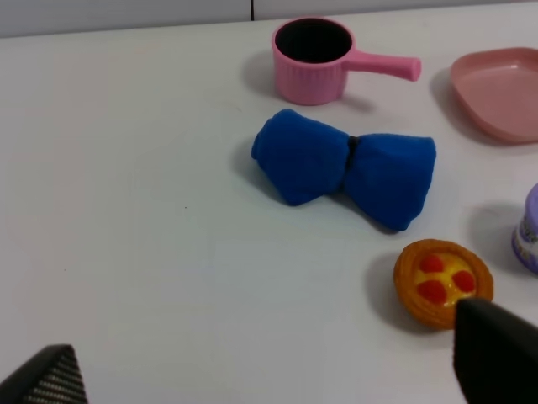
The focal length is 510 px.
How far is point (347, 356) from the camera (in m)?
0.390
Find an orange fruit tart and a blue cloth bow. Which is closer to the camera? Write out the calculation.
Orange fruit tart: at (443, 282), depth ≈ 38.7 cm
Blue cloth bow: at (346, 167), depth ≈ 45.8 cm
Compare the depths: 38.7 < 45.8
Answer: orange fruit tart
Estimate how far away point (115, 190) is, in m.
0.507
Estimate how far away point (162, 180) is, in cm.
51.4
